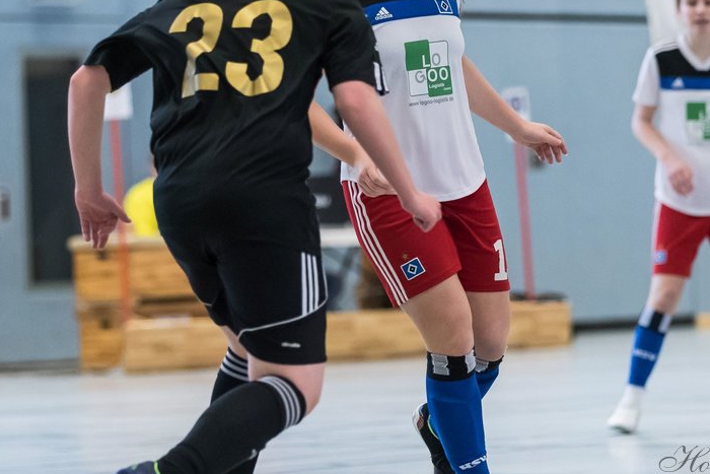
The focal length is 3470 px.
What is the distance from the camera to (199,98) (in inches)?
269

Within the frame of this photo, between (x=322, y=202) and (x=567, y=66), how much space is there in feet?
20.6

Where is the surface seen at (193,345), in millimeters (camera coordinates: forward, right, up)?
(25478, -1188, -797)

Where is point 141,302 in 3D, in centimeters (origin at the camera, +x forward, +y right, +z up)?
(2613, -161, -50)

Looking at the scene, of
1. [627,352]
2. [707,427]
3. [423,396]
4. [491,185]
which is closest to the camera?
[707,427]

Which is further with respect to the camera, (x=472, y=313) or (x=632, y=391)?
(x=632, y=391)

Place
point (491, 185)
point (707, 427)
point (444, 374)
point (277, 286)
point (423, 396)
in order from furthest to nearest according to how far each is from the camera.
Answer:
point (491, 185), point (423, 396), point (707, 427), point (444, 374), point (277, 286)

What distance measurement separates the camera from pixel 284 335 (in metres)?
6.84

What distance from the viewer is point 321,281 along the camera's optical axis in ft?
22.7

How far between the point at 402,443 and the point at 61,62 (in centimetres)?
1593

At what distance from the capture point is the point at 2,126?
2861cm

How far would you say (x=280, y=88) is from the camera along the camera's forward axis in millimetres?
6829

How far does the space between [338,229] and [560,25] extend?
6.50 metres

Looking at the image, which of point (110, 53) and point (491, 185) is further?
point (491, 185)

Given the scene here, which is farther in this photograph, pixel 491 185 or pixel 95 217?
pixel 491 185

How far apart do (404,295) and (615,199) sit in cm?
2546

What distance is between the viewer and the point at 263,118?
678cm

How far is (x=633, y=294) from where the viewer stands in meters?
34.0

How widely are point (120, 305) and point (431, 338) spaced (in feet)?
58.9

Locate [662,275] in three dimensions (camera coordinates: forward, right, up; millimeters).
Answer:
(13948, 1241, -155)

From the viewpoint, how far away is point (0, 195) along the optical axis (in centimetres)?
2861

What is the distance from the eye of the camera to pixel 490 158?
32421 millimetres

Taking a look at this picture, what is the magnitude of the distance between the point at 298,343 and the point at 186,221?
34 cm
